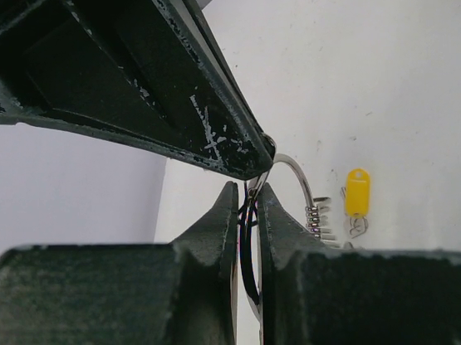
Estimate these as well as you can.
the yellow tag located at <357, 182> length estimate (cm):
4.8
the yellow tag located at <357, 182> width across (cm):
2.3
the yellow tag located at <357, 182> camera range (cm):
32.2
